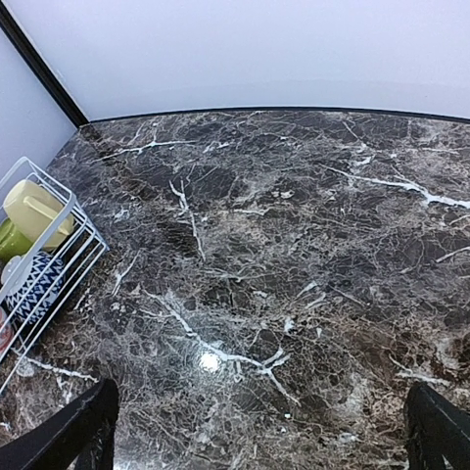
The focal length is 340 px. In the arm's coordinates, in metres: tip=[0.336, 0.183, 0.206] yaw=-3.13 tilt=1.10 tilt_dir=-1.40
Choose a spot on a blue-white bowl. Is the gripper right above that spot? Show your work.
Blue-white bowl: at (47, 288)
Going straight down, the gripper lands at: (330, 430)
Gap right in the picture: about -0.348 m
Gap up in the picture: about 0.156 m
Picture right, in the arm's axes = (cos(yaw), sin(yaw)) = (cos(-3.13), sin(-3.13)) = (-1.000, -0.012)
Picture up, in the arm's axes = (-sin(yaw), cos(yaw)) = (0.012, -1.000)
Move = gap right * picture right + gap up * picture up = -0.348 * (-1.000, -0.012) + 0.156 * (0.012, -1.000) = (0.350, -0.152) m
New position = tip + move = (0.336, 0.183) + (0.350, -0.152) = (0.686, 0.031) m
Distance to move = sqrt(0.350^2 + (-0.152)^2) = 0.382 m
Lined up (within 0.02 m)? 0.382 >= 0.02, so no
